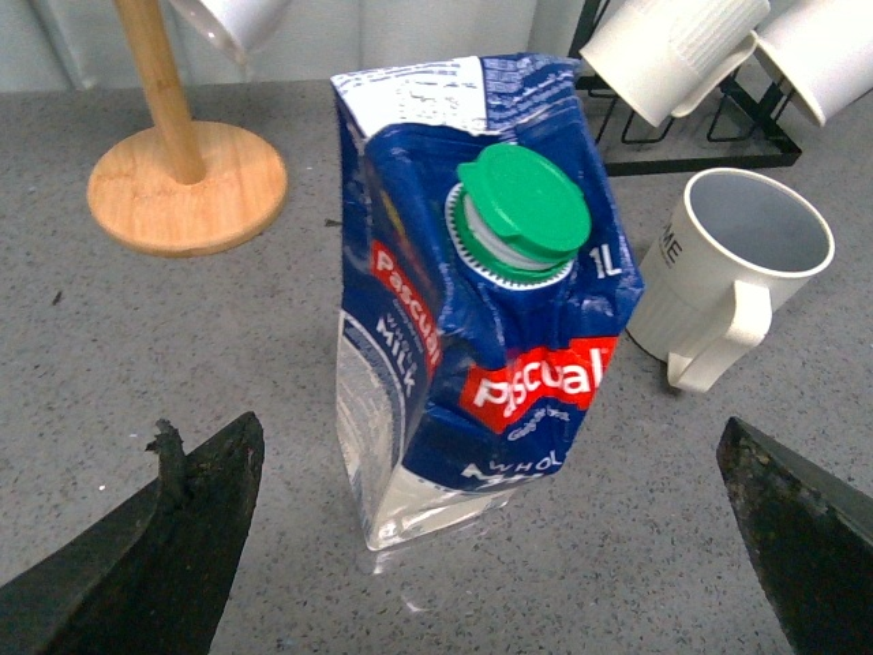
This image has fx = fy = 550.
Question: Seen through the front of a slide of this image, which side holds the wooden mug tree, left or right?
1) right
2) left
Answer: 2

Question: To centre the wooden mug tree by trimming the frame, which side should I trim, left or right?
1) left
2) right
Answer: 2

